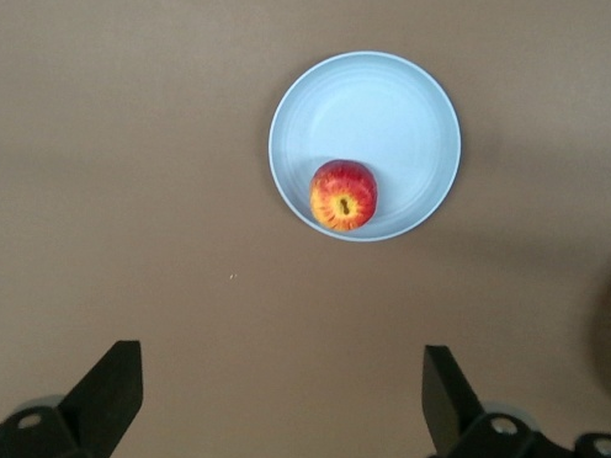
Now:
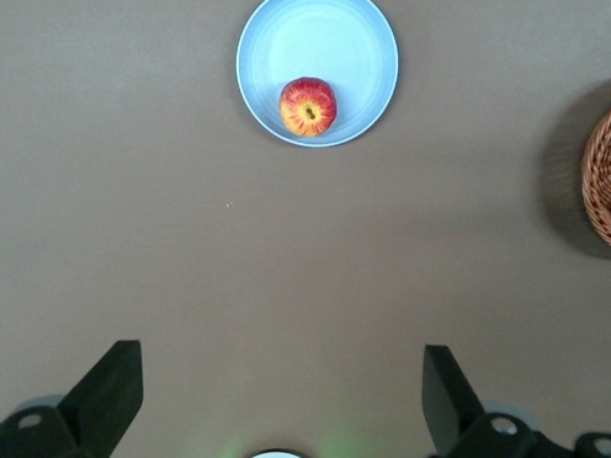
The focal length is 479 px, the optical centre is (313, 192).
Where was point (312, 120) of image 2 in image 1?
[345, 214]
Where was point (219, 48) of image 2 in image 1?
[255, 104]
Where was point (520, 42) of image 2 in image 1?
[606, 163]
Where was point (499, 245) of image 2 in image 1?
[530, 382]
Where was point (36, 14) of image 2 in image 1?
[57, 27]
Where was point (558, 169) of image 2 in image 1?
out of view
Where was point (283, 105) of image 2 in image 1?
[315, 192]
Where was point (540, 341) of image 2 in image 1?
out of view
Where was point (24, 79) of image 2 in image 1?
[31, 96]
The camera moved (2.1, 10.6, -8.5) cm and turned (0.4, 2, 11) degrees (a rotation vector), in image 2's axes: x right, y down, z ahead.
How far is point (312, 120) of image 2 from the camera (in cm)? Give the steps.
In image 1: (345, 214)
Lens distortion: small
Corrected for the turn = (345, 214) rotated by (-0.4, -2, -11) degrees = (332, 212)
Parallax in y = 212 - 120 = 92 px
Pixels from centre = 212 - 192 = 20 px
Depth = (focal length · move down - pixels from centre · move ahead) / parallax = (479 · 10.6 - 20 · (-8.5)) / 92 = (5077.4 - (-170)) / 92 = 5247.4 / 92 = 57.0 cm
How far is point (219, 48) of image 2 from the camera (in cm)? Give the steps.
In image 1: (255, 104)
Lens distortion: small
Corrected for the turn = (255, 104) rotated by (-0.4, -2, -11) degrees = (223, 121)
Parallax in y = 121 - 48 = 73 px
Pixels from centre = 121 - 192 = -71 px
Depth = (focal length · move down - pixels from centre · move ahead) / parallax = (479 · 10.6 - (-71) · (-8.5)) / 73 = (5077.4 - 603.5) / 73 = 4473.9 / 73 = 61.3 cm
